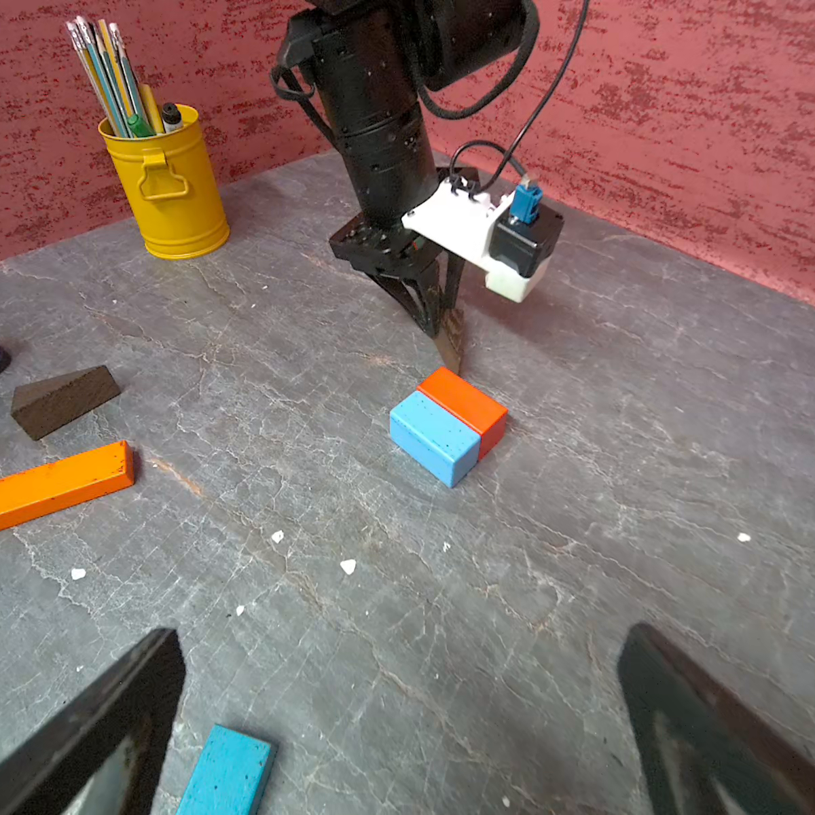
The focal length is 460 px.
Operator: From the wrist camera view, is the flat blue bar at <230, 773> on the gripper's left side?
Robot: Yep.
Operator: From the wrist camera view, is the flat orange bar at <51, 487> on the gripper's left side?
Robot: Yep.
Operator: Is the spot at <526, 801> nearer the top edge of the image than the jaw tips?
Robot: Nope.
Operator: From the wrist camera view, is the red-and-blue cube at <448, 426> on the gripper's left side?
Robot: Nope.
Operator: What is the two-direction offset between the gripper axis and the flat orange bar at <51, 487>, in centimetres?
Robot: Left 22.0 centimetres, then down 9.0 centimetres.
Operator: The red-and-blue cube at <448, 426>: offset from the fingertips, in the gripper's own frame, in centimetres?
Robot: Right 3.4 centimetres, then down 6.2 centimetres, then forward 20.0 centimetres.
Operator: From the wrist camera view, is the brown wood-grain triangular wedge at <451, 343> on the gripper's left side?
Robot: Nope.
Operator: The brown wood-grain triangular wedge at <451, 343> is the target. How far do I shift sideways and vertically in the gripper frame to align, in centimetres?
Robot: Right 4.4 centimetres, then down 4.2 centimetres.
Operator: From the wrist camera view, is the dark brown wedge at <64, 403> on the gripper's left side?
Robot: Yep.
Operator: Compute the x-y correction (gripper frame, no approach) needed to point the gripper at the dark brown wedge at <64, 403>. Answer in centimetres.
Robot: Left 24.5 centimetres, then down 6.5 centimetres.
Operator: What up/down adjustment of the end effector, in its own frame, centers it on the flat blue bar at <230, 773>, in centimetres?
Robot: Down 13.5 centimetres.
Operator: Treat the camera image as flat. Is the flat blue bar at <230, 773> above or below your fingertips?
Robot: Below.
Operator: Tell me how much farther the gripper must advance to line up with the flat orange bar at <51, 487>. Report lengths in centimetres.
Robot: Approximately 17.3 centimetres.
